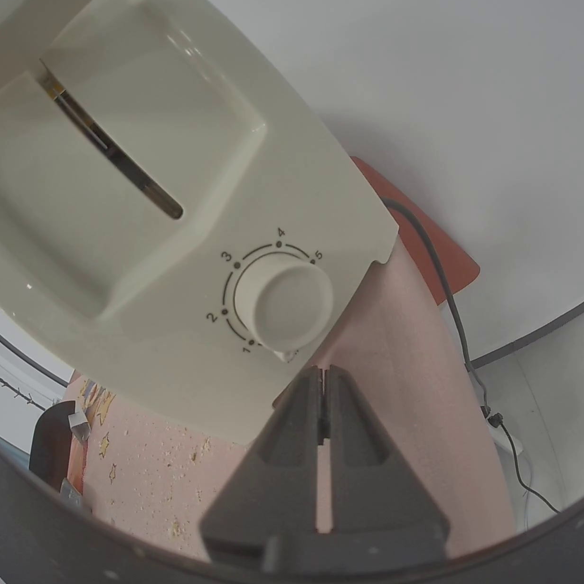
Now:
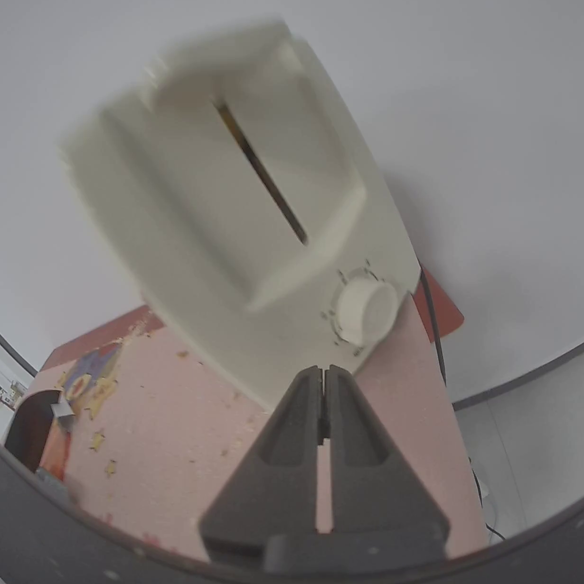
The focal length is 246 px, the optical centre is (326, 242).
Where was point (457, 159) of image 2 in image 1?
[442, 87]
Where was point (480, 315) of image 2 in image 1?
[495, 265]
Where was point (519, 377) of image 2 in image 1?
[544, 325]
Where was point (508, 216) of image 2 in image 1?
[513, 148]
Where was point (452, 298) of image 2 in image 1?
[462, 249]
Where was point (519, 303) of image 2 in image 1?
[537, 246]
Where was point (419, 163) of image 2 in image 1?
[397, 97]
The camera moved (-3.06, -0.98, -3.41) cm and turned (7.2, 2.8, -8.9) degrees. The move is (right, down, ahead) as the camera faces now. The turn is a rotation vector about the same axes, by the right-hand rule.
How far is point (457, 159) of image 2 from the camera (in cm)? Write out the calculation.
Same point in image 1: (442, 87)
Lens distortion: too large to triangulate
Estimated depth ≈ 26.5 cm
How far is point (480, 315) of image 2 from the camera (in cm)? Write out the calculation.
Same point in image 1: (495, 265)
Lens distortion: too large to triangulate
Estimated depth ≈ 39.9 cm
